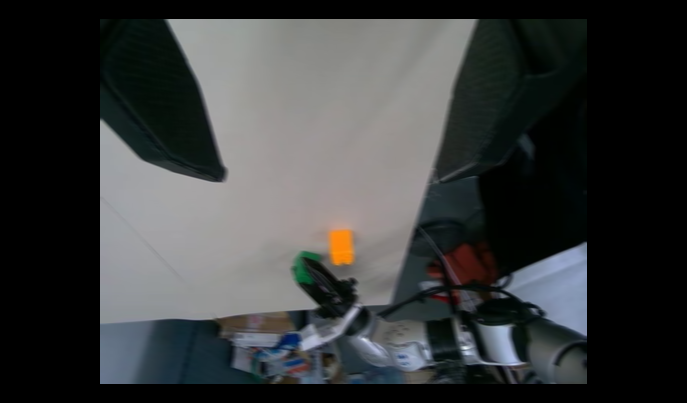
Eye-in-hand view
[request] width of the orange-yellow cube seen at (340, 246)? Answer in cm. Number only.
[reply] 3.2
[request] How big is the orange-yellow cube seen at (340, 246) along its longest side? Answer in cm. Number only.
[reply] 5.0
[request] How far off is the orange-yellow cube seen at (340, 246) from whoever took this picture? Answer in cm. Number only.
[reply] 42.5
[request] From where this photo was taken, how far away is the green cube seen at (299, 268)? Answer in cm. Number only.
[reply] 45.9
